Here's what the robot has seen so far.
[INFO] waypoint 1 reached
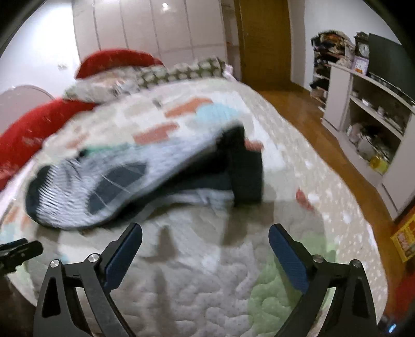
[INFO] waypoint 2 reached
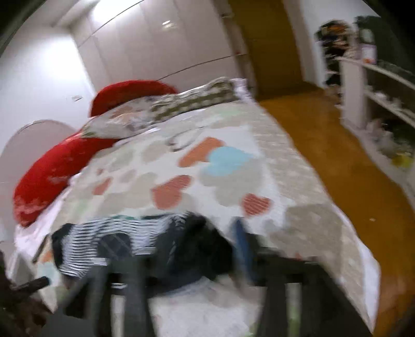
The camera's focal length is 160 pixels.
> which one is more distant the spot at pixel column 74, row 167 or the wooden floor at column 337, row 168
wooden floor at column 337, row 168
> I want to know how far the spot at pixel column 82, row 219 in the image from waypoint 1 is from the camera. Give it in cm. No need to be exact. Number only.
15
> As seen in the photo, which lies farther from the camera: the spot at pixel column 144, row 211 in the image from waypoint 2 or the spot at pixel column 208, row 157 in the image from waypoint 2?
spot at pixel column 208, row 157 in the image from waypoint 2
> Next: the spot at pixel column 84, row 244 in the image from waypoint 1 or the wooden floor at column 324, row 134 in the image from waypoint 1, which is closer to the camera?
spot at pixel column 84, row 244 in the image from waypoint 1
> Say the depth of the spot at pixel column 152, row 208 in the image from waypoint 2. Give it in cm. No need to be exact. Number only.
29
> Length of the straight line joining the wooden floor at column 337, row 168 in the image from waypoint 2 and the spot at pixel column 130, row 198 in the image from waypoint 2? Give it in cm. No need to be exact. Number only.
119
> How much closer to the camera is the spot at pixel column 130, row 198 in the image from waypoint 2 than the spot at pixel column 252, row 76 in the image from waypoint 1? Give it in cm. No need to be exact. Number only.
189
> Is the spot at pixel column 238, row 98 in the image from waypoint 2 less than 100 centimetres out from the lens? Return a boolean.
true
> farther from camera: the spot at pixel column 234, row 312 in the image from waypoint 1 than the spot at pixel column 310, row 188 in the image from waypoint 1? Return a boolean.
false
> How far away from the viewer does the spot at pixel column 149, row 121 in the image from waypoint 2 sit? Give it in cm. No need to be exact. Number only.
77
